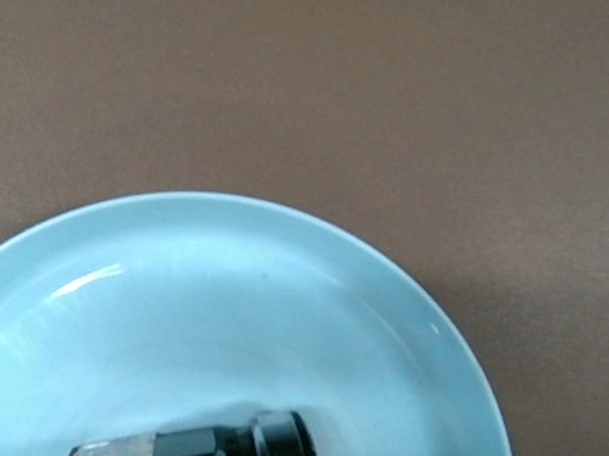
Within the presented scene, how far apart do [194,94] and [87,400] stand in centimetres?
9.5

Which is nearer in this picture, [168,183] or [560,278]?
[168,183]

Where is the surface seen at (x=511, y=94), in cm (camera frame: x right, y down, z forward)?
(6.2, -4.0, 21.6)

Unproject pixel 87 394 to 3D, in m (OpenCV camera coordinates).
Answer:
(-0.063, 0.048, 0.180)

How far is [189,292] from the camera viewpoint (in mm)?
185

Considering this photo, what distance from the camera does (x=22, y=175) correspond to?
18.6 centimetres

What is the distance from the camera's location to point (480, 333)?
20.9 centimetres

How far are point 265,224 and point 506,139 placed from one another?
0.08m

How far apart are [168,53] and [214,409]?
0.346ft

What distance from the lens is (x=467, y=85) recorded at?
21.3 cm

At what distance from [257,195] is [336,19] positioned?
0.06 metres

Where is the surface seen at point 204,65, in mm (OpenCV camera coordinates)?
(-30, -48, 198)

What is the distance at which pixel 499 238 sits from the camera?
21.2cm

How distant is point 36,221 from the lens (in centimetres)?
18.6

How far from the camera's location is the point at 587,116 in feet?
0.72

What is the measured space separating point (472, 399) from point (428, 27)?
0.11 meters

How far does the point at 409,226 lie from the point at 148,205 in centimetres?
8.0

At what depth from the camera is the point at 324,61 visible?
0.20 metres

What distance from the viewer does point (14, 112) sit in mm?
187

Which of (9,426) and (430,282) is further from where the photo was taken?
(430,282)
